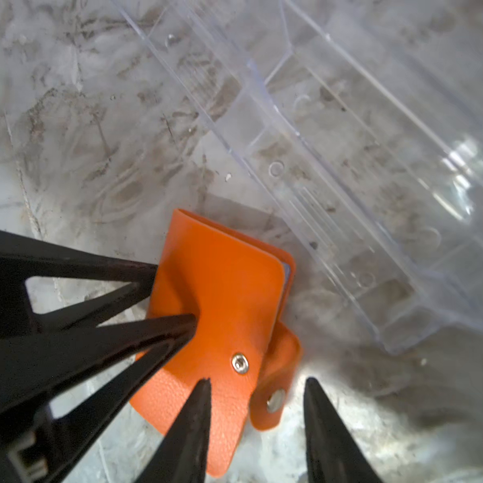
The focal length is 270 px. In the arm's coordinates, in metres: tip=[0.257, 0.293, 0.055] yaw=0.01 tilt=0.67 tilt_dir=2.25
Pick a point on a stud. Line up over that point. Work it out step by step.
Stud: pixel (241, 362)
Where the gripper would land: (282, 365)
Error right in the image ≈ -0.017 m
Error up in the image ≈ 0.000 m
Image right, in the arm's axes = (cos(yaw), sin(yaw)) = (cos(0.01), sin(0.01)) = (1.000, 0.010)
Image up, in the arm's axes = (-sin(yaw), cos(yaw)) = (-0.010, 1.000)
Move = error right × image right + error up × image up = -0.017 × (1.000, 0.010) + 0.000 × (-0.010, 1.000) = (-0.017, 0.000) m
Target = tip + move = (0.257, 0.293) + (-0.017, 0.000) = (0.240, 0.293) m
Length of the move = √((-0.017)² + 0.000²) = 0.017 m
Already lined up (within 0.02 m)? 0.017 < 0.02, so yes
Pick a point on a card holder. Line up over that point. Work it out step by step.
Card holder: pixel (223, 293)
Where the gripper would land: (282, 365)
Error right in the image ≈ -0.026 m
Error up in the image ≈ 0.028 m
Image right, in the arm's axes = (cos(yaw), sin(yaw)) = (cos(0.01), sin(0.01)) = (1.000, 0.010)
Image up, in the arm's axes = (-sin(yaw), cos(yaw)) = (-0.010, 1.000)
Move = error right × image right + error up × image up = -0.026 × (1.000, 0.010) + 0.028 × (-0.010, 1.000) = (-0.026, 0.028) m
Target = tip + move = (0.257, 0.293) + (-0.026, 0.028) = (0.231, 0.321) m
Length of the move = √((-0.026)² + 0.028²) = 0.038 m
Already lined up (within 0.02 m)? 0.038 ≥ 0.02, so no
